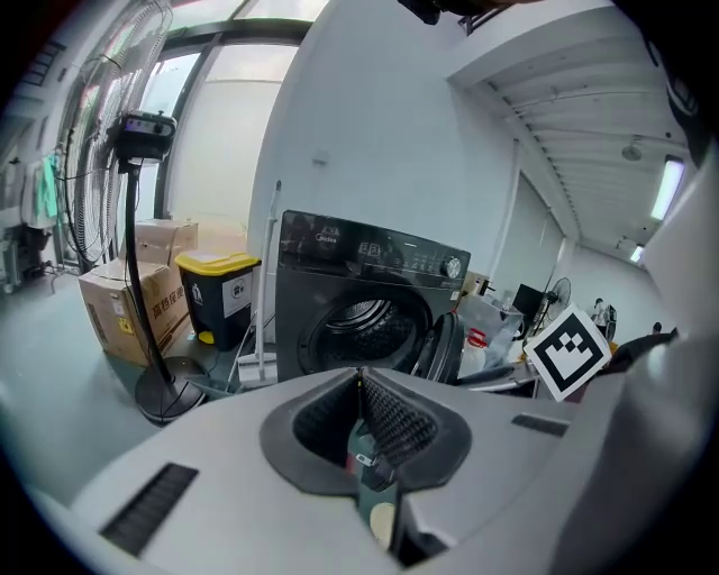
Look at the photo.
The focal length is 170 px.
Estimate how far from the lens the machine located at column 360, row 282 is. Close to 0.454 m.
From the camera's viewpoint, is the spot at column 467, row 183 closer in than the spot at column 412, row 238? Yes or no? no
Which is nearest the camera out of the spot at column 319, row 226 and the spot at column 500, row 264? The spot at column 319, row 226 is in front.
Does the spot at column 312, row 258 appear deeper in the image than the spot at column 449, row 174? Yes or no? no
